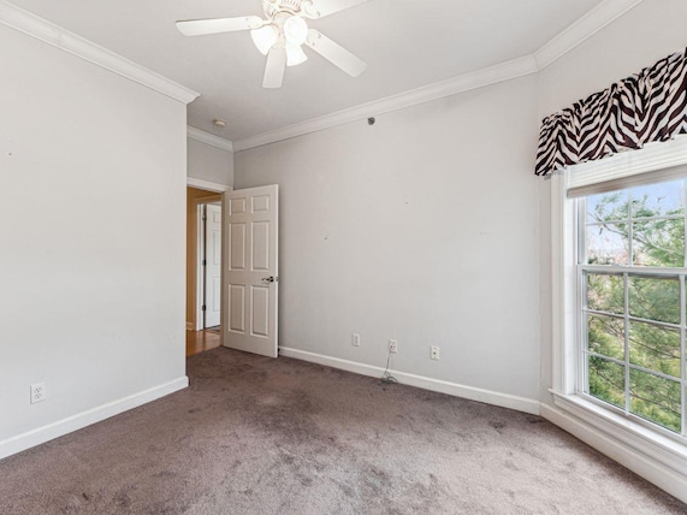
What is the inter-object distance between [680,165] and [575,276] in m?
0.83

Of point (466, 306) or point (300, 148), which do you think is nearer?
point (466, 306)

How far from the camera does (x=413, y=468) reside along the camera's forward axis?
1.84 metres

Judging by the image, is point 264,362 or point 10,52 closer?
point 10,52

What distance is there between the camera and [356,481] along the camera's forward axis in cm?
172

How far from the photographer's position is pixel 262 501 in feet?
5.18

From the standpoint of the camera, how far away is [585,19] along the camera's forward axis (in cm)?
198

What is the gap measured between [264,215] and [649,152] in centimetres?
325

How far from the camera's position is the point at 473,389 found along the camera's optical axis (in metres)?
2.68

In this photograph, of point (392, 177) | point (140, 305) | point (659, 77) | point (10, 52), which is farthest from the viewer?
point (392, 177)

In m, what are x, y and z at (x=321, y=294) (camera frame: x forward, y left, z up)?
(3.52, 0.24, -0.39)

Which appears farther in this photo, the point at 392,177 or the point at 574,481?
the point at 392,177

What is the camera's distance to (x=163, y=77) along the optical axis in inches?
103

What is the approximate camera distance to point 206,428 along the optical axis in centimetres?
221

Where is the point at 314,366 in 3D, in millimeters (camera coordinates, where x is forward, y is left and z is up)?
(3453, 309, -1148)

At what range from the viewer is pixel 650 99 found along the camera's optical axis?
5.42 feet

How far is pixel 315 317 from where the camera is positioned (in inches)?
140

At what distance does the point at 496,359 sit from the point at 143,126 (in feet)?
11.0

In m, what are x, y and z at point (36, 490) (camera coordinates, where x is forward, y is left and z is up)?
(1.62, 1.55, -1.17)

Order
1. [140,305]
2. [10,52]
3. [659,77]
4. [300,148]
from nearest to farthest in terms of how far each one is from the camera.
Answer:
1. [659,77]
2. [10,52]
3. [140,305]
4. [300,148]

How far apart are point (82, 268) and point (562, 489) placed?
124 inches

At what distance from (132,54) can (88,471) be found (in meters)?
2.71

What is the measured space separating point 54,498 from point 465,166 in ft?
10.7
